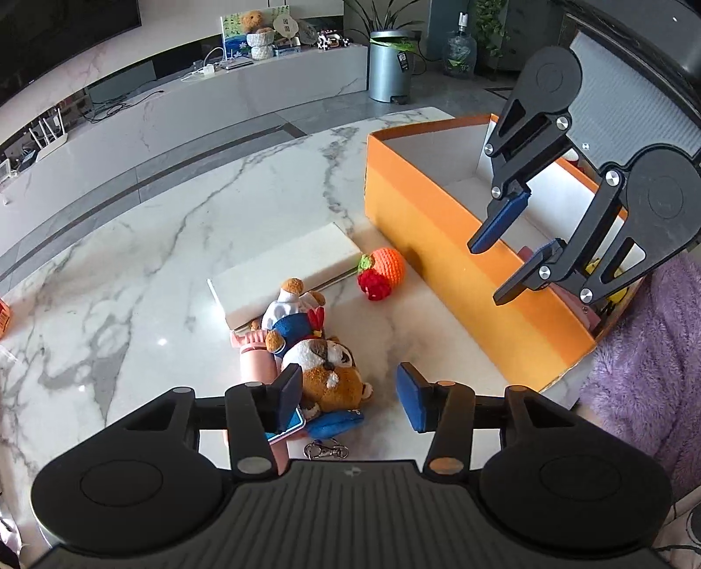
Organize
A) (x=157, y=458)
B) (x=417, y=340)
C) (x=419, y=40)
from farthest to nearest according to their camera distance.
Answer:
(x=419, y=40), (x=417, y=340), (x=157, y=458)

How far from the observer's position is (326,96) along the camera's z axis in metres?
1.61

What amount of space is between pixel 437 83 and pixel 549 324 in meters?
2.27

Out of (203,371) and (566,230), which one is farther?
(566,230)

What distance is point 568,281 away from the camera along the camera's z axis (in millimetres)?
139

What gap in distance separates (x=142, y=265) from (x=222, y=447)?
25.7 centimetres

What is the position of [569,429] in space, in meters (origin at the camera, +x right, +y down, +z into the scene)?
(0.055, 0.034, 0.063)

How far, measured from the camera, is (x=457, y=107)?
5.265 ft

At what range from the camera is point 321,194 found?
42.9 cm

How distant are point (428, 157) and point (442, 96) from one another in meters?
1.76

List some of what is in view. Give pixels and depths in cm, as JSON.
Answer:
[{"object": "orange cardboard box", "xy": [438, 228], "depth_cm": 28.0}]

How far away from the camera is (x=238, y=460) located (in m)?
0.06

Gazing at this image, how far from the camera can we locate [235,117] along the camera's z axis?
1407 millimetres

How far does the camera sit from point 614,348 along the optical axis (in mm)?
236

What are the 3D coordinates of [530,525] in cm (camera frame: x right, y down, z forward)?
(3.0, 4.0, 3.9)

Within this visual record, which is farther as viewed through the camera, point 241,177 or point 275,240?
point 241,177

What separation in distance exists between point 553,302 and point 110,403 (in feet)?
1.30

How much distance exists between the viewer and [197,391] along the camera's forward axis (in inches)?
10.43
